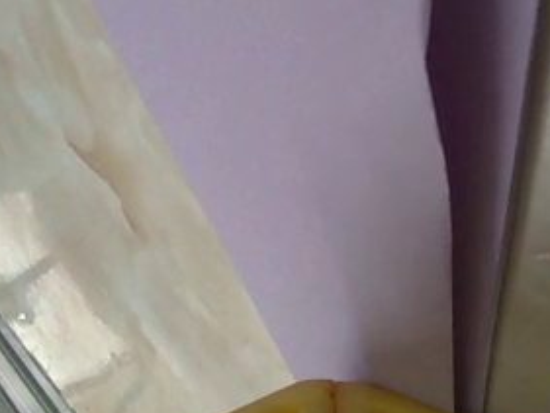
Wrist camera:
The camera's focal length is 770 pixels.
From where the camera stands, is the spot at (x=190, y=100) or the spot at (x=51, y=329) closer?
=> the spot at (x=190, y=100)
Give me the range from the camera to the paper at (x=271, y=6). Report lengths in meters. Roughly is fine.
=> roughly 0.08 meters
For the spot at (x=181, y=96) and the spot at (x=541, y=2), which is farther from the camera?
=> the spot at (x=181, y=96)
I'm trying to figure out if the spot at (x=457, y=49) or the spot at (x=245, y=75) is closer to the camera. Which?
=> the spot at (x=457, y=49)
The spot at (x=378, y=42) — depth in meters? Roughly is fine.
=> roughly 0.07 meters
